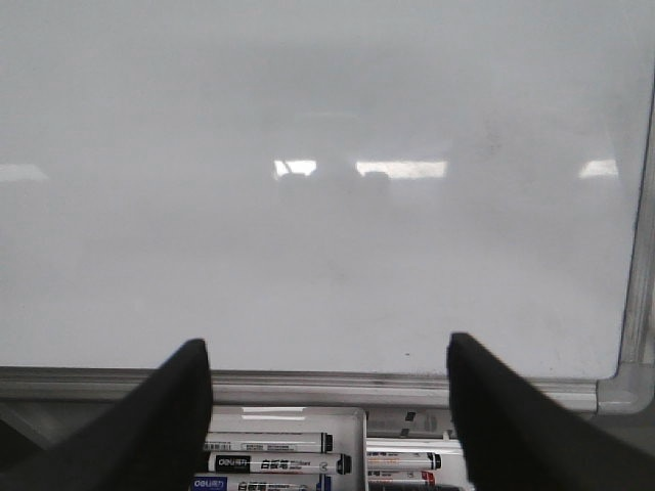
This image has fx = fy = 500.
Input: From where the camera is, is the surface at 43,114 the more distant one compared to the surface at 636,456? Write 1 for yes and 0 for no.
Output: 1
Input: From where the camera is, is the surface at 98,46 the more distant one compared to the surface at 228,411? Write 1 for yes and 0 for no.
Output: 0
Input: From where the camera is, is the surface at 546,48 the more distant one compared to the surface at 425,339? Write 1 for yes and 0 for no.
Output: 0
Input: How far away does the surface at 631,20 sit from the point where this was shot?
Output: Approx. 243 millimeters
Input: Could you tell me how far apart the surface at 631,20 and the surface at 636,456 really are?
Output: Approx. 244 millimeters
